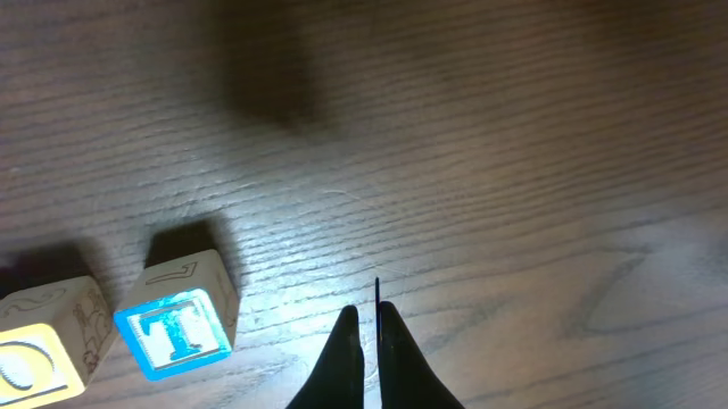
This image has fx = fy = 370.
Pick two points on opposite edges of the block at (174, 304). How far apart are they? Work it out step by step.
Actual size ≈ 4.1 cm
Edges: (161, 264), (196, 367)
Size in pixels = sqrt((196 - 161)^2 + (367 - 264)^2) = 109 px
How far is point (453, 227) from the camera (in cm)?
16.9
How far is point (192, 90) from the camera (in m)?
0.129
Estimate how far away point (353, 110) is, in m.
0.144
